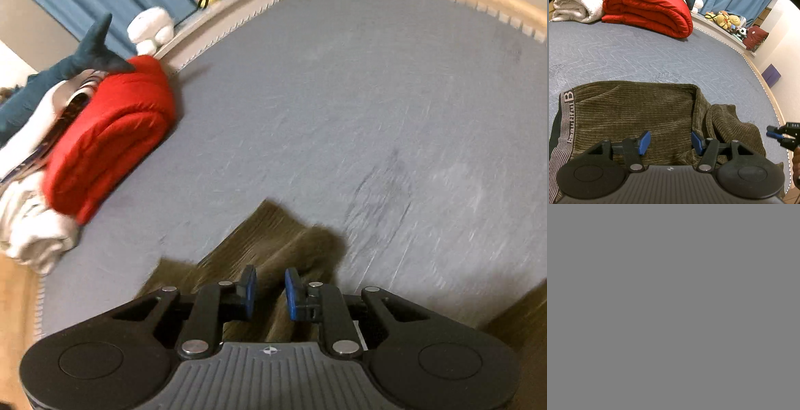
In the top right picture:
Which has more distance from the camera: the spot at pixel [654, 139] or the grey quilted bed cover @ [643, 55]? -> The grey quilted bed cover @ [643, 55]
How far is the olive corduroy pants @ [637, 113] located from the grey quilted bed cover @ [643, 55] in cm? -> 26.8 centimeters
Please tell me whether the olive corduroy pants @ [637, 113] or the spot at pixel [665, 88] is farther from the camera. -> The spot at pixel [665, 88]
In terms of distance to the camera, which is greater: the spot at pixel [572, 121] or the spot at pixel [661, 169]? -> The spot at pixel [572, 121]
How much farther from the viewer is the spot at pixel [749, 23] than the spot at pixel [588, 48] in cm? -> 83.3 centimeters
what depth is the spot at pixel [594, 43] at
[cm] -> 36.8 centimeters
